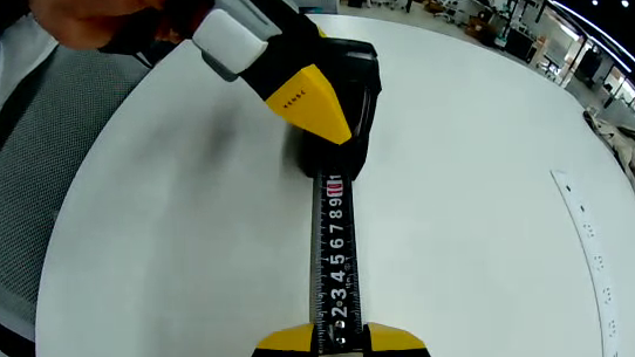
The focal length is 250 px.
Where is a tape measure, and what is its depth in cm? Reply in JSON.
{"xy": [336, 306], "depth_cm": 11.5}
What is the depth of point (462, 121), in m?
0.25
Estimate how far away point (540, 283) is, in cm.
15.2
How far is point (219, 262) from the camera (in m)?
0.14
